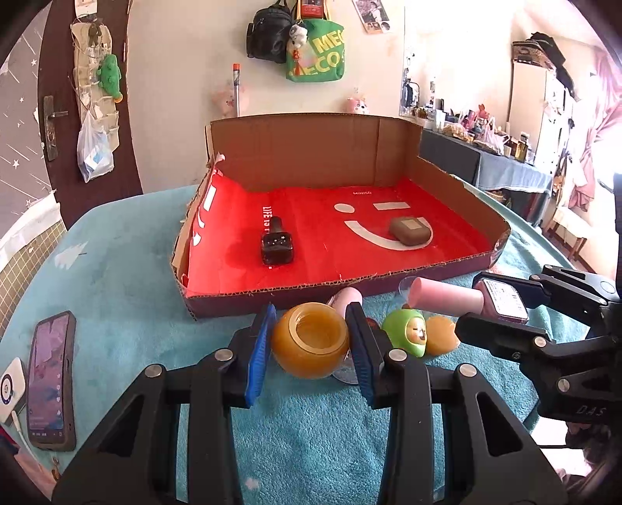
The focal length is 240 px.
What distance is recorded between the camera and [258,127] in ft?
1.112

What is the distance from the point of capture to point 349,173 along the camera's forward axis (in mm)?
417

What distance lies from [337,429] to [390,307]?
0.411 ft

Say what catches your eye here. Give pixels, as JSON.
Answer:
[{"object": "amber jar", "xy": [311, 340]}]

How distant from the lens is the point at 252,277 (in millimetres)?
238

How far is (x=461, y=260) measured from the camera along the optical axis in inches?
8.13

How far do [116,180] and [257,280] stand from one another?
4.204 ft

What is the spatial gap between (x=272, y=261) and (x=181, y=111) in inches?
53.61

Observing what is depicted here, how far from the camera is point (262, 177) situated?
0.390 m

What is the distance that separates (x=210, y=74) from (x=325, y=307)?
1.456m

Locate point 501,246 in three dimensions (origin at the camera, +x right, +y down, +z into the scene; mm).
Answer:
(231, -3, 219)

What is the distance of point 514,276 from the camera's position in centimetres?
24.5

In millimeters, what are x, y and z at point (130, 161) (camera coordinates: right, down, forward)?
(-1094, -534, 1095)

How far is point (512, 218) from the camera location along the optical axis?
1.255 ft

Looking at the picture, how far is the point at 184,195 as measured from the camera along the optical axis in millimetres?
422

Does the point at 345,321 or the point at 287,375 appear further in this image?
the point at 287,375

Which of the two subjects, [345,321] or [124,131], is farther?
[124,131]
